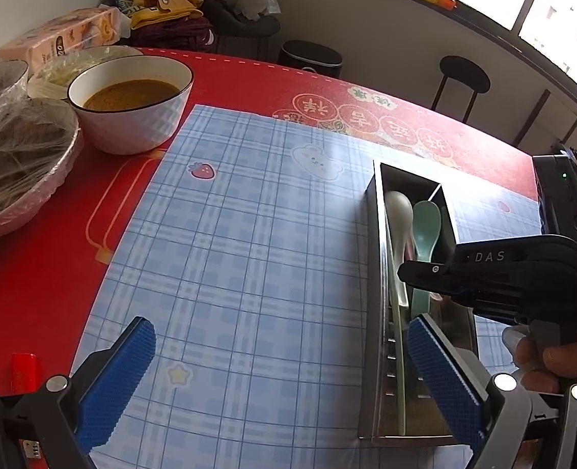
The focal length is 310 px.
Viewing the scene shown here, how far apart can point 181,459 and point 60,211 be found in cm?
24.5

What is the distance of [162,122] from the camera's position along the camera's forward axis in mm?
291

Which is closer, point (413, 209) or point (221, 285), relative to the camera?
point (221, 285)

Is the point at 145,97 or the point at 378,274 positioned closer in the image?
the point at 378,274

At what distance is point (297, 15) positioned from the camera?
0.99 meters

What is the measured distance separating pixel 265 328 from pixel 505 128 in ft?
5.43

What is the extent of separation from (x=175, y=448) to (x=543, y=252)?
248 mm

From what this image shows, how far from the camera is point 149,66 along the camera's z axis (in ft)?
1.09

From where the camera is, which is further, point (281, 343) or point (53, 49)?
point (53, 49)

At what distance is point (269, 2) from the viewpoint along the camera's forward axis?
2.598 ft

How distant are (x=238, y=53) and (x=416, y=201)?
102.4cm

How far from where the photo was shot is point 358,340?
24.1cm

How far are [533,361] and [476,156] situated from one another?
0.48 m

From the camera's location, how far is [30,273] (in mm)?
203

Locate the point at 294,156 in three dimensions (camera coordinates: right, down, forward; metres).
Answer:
(0.008, -0.094, 0.367)

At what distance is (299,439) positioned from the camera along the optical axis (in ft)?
0.60

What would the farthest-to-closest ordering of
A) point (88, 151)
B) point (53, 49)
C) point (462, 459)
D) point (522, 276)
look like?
point (53, 49)
point (88, 151)
point (462, 459)
point (522, 276)

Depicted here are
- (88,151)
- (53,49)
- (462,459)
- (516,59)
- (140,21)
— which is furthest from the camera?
(516,59)

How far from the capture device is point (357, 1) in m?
0.93

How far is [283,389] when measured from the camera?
0.674ft

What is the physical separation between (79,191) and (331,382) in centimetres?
29.4

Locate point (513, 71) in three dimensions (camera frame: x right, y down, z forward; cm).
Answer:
(105.4, -74.4, 102.8)

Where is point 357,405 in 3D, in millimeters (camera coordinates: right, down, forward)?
(53, 129, 208)
